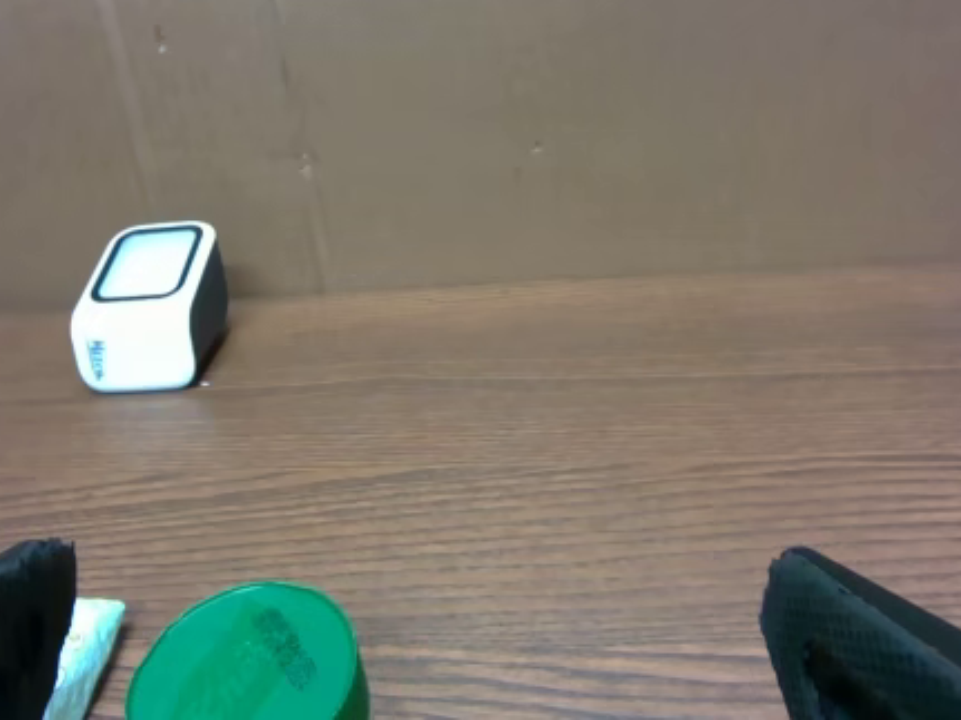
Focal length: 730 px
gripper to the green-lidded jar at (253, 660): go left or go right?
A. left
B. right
A
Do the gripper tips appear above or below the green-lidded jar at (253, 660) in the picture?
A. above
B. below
A
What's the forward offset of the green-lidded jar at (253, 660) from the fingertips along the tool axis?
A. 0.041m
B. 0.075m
B
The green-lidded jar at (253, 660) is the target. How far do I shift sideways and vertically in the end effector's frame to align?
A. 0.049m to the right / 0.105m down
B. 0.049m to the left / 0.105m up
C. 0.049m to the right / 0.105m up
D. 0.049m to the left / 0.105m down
D
